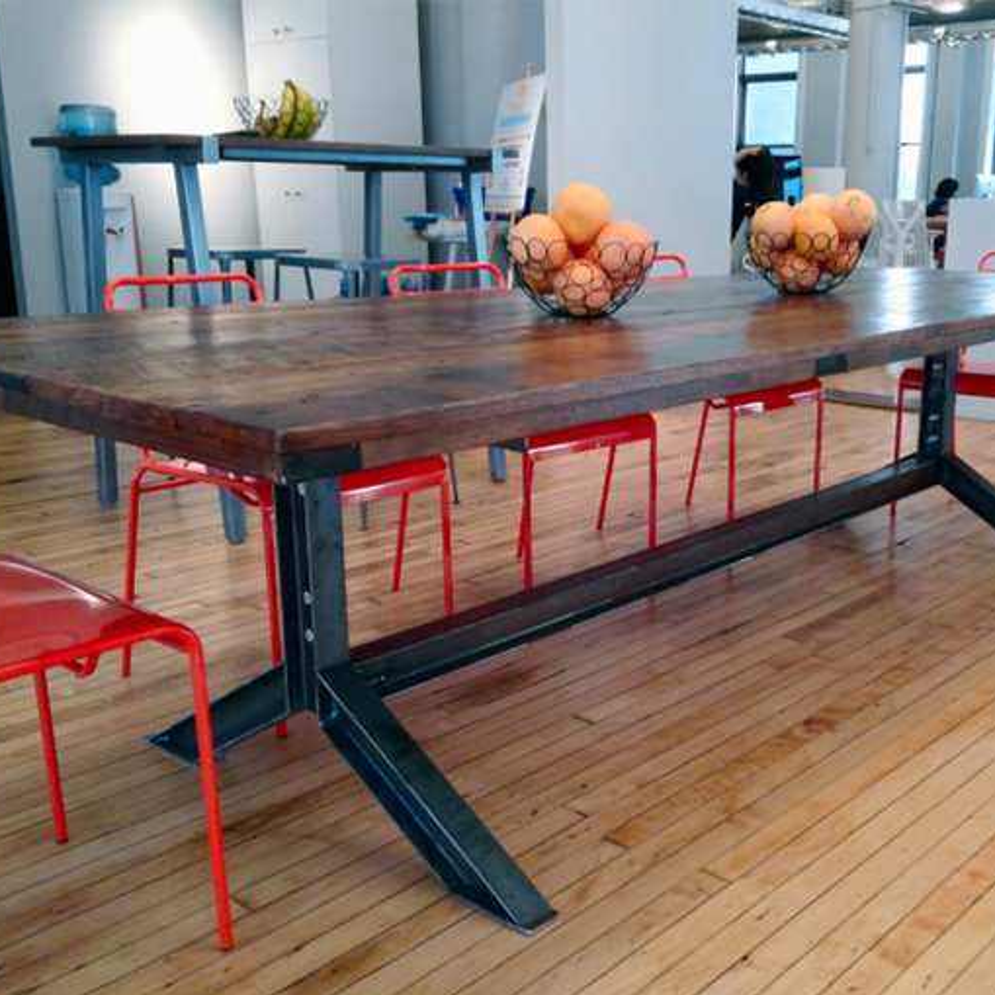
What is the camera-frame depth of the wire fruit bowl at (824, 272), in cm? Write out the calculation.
Opposite edges: (745, 267), (858, 264)
Physical size across the view: about 24.2 cm
Apparent size = sqrt((858 - 745)^2 + (267 - 264)^2) = 113 px
Focal length: about 1130 px
Distance = focal length * physical size / apparent size = 1130 * 24.2 / 113 = 242.0 cm
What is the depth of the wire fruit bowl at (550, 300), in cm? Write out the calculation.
Opposite edges: (511, 281), (657, 259)
Physical size across the view: about 25.2 cm
Apparent size = sqrt((657 - 511)^2 + (281 - 259)^2) = 148 px
Distance = focal length * physical size / apparent size = 1130 * 25.2 / 148 = 192.4 cm
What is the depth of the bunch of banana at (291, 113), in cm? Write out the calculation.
Opposite edges: (290, 80), (290, 139)
Physical size across the view: about 19.1 cm
Apparent size = 139 - 80 = 59 px
Distance = focal length * physical size / apparent size = 1130 * 19.1 / 59 = 365.8 cm
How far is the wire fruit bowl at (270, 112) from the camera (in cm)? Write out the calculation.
Opposite edges: (236, 113), (328, 113)
Physical size across the view: about 30.0 cm
Apparent size = 328 - 236 = 92 px
Distance = focal length * physical size / apparent size = 1130 * 30.0 / 92 = 368.5 cm
